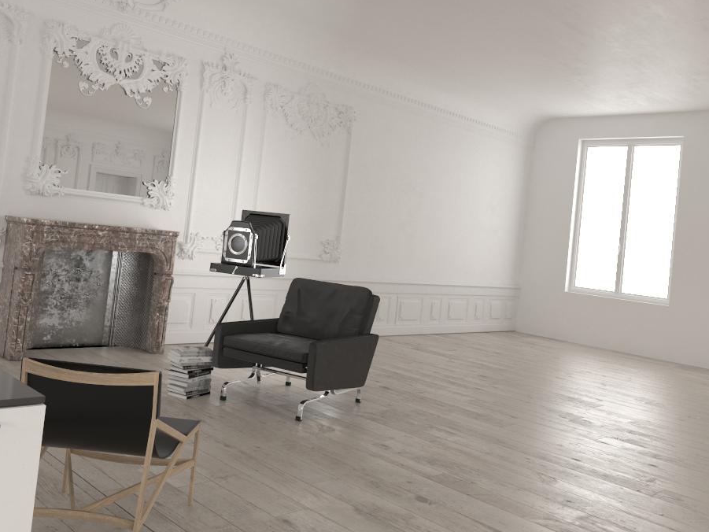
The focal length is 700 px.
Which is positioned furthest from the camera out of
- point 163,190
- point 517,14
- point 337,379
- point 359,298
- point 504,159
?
point 504,159

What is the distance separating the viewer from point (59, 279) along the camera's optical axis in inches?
271

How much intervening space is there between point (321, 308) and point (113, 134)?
293 centimetres

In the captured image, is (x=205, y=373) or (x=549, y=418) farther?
(x=549, y=418)

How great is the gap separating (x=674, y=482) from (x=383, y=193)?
5968 millimetres

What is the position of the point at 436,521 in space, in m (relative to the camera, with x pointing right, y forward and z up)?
(0.41, 3.59, -1.27)

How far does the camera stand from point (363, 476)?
13.6ft

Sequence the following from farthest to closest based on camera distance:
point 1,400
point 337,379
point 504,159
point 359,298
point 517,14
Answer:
point 504,159 → point 517,14 → point 359,298 → point 337,379 → point 1,400

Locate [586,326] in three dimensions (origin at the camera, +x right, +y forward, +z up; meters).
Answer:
(3.84, 11.60, -1.00)

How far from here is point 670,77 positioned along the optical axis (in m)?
8.69

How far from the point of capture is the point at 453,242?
11062 millimetres

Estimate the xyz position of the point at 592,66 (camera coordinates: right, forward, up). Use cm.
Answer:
(300, 856, 250)

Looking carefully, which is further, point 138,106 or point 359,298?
point 138,106

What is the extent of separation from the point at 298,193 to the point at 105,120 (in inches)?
103

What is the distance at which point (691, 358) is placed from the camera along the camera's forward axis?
34.2 ft

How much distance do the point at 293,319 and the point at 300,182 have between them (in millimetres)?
3110

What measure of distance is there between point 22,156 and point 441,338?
6391 mm

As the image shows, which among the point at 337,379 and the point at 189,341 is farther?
the point at 189,341

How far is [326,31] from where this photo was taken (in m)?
8.24

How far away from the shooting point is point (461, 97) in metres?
10.6

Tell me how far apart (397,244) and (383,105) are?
2008 millimetres

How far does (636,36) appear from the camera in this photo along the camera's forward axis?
23.8 ft

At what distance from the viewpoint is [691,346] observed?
34.2 ft
